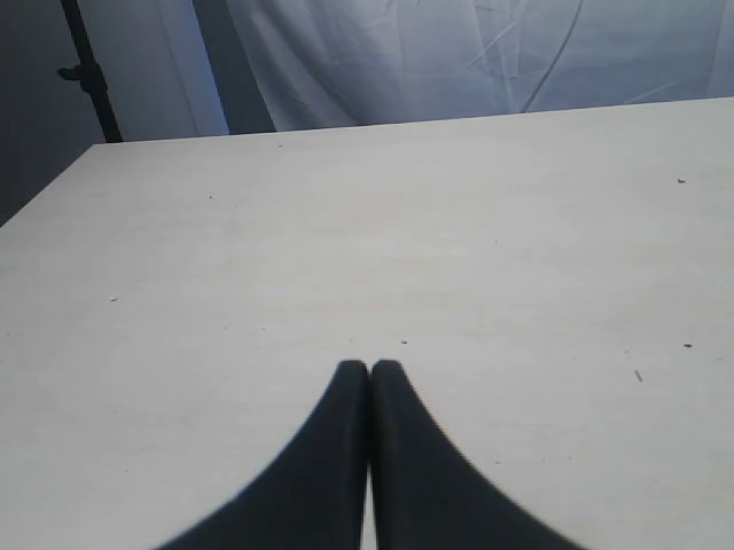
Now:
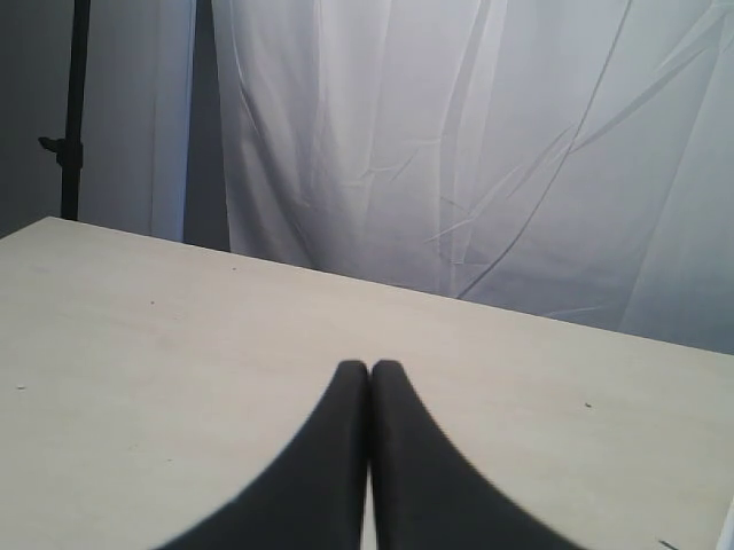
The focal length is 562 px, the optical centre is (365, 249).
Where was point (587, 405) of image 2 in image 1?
[681, 180]
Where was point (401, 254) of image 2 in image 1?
[449, 85]
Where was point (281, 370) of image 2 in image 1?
[349, 229]
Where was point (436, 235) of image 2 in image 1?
[481, 52]
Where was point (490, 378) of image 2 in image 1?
[567, 183]
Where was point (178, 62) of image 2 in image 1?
out of view
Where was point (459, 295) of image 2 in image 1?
[521, 109]
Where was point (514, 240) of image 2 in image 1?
[569, 30]
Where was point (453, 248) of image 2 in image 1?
[503, 60]
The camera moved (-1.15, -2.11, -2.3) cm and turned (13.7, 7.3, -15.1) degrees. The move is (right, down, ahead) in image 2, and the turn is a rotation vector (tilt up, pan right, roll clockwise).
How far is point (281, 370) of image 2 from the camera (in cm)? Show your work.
Match in image 1: (349, 229)
Lens distortion: small
Corrected for the turn = (349, 229) rotated by (-13.7, -7.3, 15.1) degrees = (264, 351)
Shift in y = 351 - 370 = -19 px
Pixels from centre = 351 - 249 = 102 px
Depth = (focal length × move down - pixels from centre × move ahead) / shift = (562 × (-2.11) - 102 × (-2.3)) / (-19) = (-1185.82 - (-234.6)) / (-19) = -951.22 / (-19) = 50.1 cm
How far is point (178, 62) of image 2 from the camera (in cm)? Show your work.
Match in image 1: out of view, so can't triangulate
Depth by eye ≈ 95.8 cm
